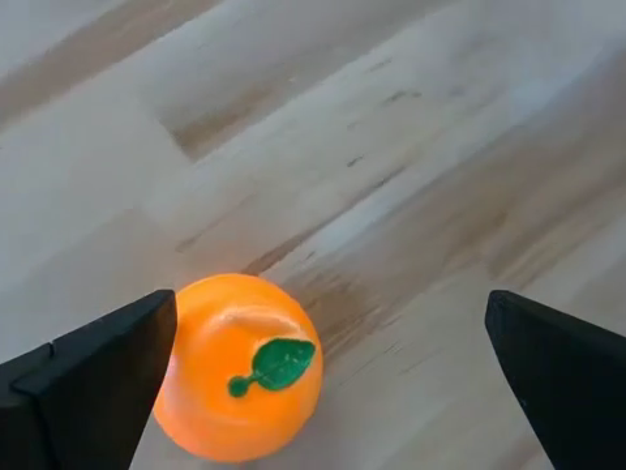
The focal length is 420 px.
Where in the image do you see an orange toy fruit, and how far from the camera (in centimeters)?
[236, 380], 11.3 centimeters

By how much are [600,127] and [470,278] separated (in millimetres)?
89

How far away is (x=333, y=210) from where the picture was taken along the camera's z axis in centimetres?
15.3

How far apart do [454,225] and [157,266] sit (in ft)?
0.36

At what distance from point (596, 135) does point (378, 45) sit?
0.335 feet

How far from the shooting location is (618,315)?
0.595 feet

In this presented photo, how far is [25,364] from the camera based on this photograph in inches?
2.54

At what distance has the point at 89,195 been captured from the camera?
0.14 meters

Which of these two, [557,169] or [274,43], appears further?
[557,169]

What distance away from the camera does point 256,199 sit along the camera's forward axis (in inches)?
5.79

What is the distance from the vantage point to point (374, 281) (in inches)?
6.14

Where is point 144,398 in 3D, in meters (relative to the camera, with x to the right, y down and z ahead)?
(-0.036, 0.035, 0.088)

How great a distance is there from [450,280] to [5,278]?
153 mm

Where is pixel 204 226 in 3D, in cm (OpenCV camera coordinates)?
(-3.7, -0.3, 14.3)

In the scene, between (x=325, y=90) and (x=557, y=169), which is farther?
(x=557, y=169)

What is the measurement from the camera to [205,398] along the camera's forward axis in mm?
111

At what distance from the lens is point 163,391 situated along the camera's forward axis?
110 mm

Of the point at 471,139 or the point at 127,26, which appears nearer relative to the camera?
the point at 127,26
